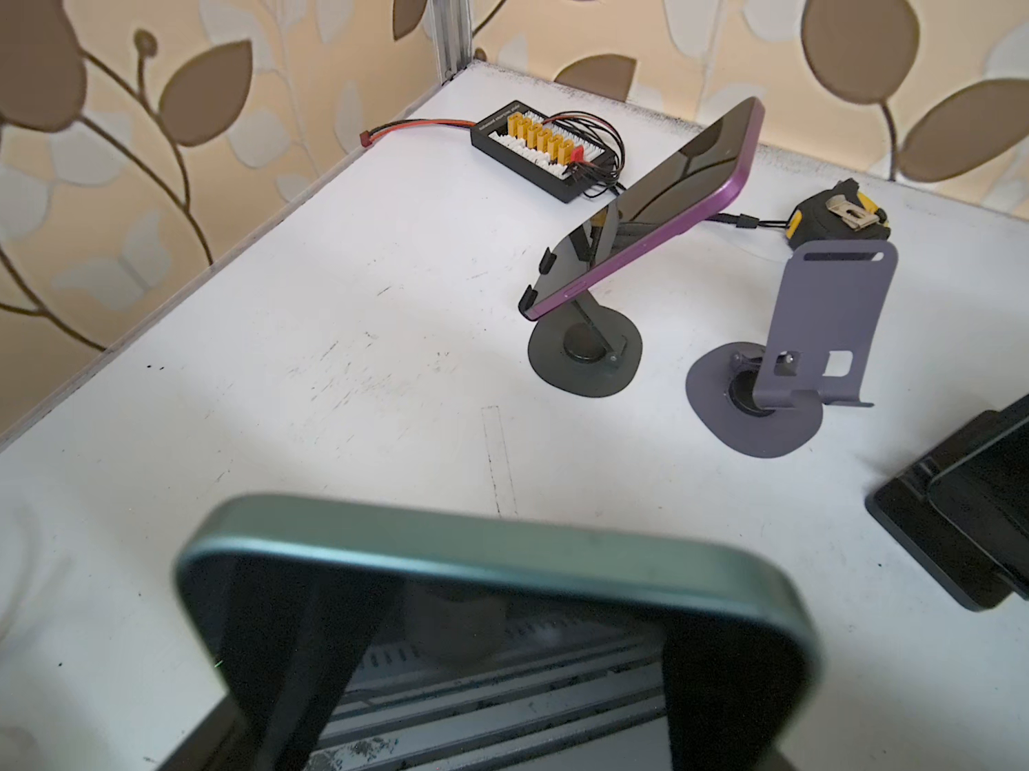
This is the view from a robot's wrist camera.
- Horizontal position check: is the purple phone right or left of the connector board seen at (528, 145) in the image?
- right
- How do I get the black stand seen at (584, 348) to the location of the connector board seen at (528, 145)? Answer in camera directions: left/right, up/down, forward/back. [mm]
- left 29 mm; up 202 mm; forward 116 mm
- The black stand seen at (584, 348) is the goal: which vertical direction on screen gets the purple phone there?
- down
- If the purple phone is the reference, is the black stand seen at (584, 348) farther from the camera or closer?
- farther
- Is the connector board seen at (528, 145) narrow enough to grasp if the fingers open to 110 mm?
- yes
